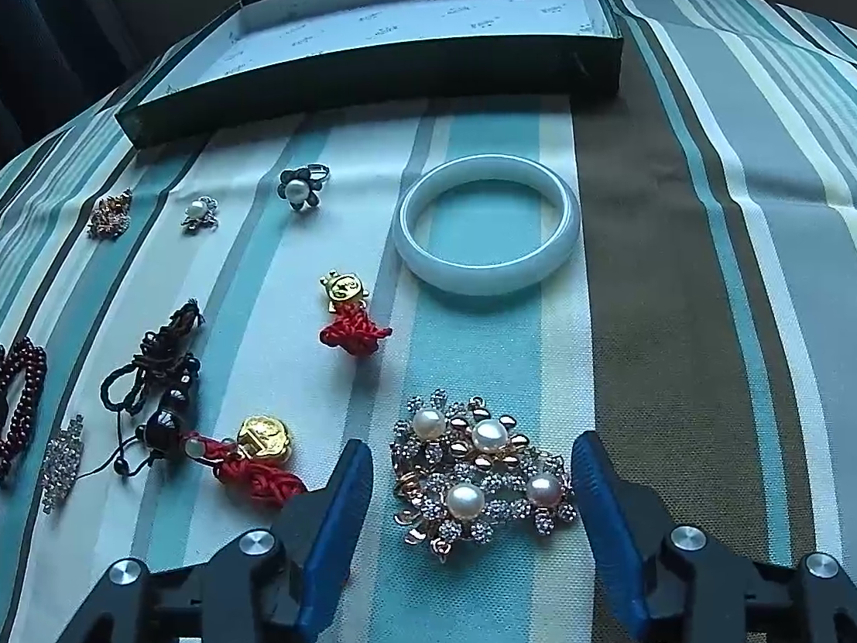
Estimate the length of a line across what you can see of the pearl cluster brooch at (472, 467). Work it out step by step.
Real size: about 4.1 cm
Opposite edges: (396, 487), (540, 450)
Size in the image = sqrt((540 - 396)^2 + (487 - 450)^2) = 149 px
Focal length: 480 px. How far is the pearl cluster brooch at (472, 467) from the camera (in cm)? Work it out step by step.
Depth = focal length * real size / size in the image = 480 * 4.1 / 149 = 13.2 cm
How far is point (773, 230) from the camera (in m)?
0.165
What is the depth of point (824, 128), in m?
0.205
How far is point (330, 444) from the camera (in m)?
0.140
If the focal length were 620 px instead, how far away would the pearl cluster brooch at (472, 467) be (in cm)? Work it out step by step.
Depth = focal length * real size / size in the image = 620 * 4.1 / 149 = 17.1 cm
